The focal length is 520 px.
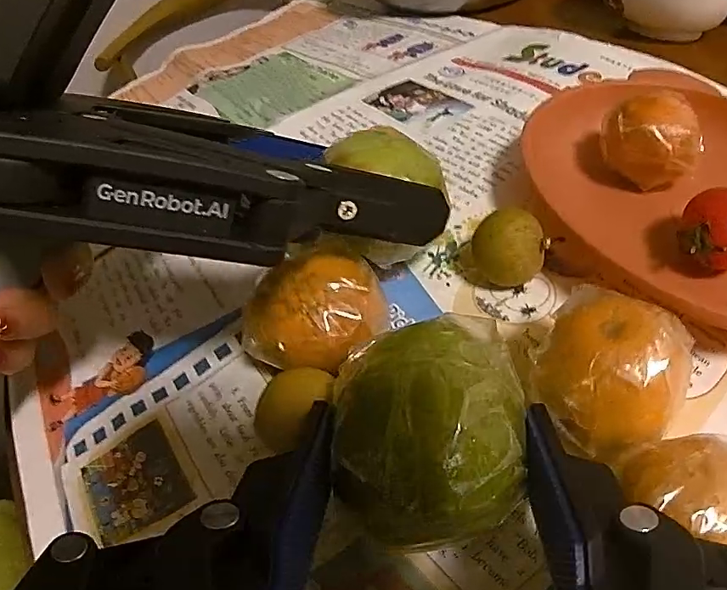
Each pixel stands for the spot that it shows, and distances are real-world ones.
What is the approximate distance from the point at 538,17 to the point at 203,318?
343mm

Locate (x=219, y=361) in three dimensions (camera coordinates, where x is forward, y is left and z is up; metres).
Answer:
(0.182, 0.052, -0.024)

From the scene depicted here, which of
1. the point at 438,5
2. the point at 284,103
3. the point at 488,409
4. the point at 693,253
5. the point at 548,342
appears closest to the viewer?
the point at 488,409

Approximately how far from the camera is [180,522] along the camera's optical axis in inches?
3.07

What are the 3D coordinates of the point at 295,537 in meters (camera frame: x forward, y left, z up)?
(0.083, 0.013, -0.042)

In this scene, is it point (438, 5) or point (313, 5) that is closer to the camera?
point (438, 5)

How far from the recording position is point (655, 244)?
0.170m

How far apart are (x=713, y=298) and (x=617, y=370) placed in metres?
0.073

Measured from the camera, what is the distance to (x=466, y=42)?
1.108ft

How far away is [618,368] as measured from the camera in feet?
0.355

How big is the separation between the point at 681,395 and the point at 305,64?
0.343 metres

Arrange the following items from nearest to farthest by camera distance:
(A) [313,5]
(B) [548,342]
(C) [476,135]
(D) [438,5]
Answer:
(B) [548,342], (C) [476,135], (D) [438,5], (A) [313,5]

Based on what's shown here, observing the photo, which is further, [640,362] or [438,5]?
[438,5]

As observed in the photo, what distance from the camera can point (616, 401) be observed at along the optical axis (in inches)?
4.24

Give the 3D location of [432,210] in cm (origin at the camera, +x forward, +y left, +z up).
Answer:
(15.5, -2.1, 2.6)

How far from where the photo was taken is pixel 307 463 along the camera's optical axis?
9.8 cm

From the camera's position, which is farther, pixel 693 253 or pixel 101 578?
pixel 693 253

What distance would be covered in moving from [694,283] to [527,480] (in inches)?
4.07

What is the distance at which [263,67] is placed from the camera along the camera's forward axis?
1.225ft

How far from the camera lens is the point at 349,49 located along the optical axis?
36.6 centimetres

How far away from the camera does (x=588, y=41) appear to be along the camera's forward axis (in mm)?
287

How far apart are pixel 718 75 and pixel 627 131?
0.172 meters

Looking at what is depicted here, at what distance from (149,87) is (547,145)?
0.377 m
